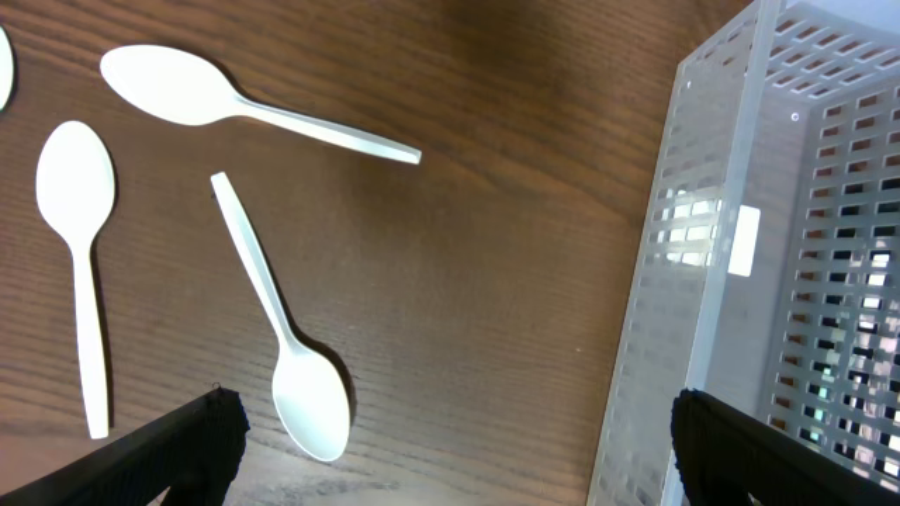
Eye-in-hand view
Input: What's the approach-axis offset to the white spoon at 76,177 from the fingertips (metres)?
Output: It's 0.166 metres.
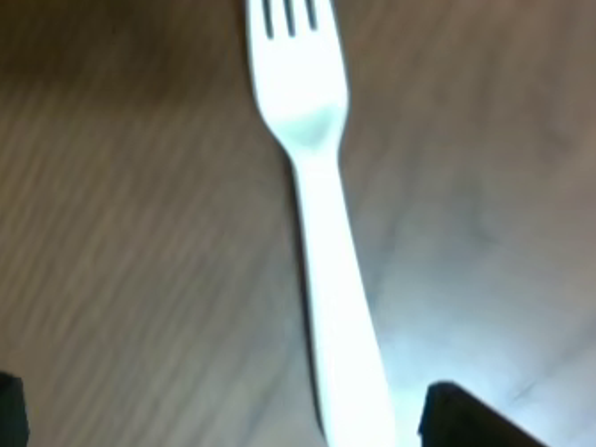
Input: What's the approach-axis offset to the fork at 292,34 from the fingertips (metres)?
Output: It's 0.093 metres.
